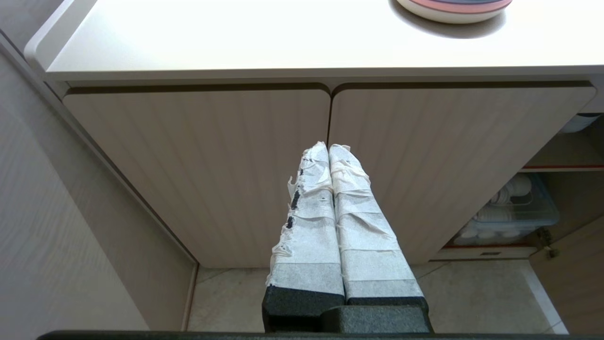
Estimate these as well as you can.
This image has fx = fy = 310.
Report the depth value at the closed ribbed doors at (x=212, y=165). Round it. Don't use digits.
sixty centimetres
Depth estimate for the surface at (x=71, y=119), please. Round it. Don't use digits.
fifty-two centimetres
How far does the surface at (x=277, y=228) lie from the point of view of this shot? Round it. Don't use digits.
eighty-five centimetres
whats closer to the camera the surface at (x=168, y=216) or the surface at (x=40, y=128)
the surface at (x=40, y=128)
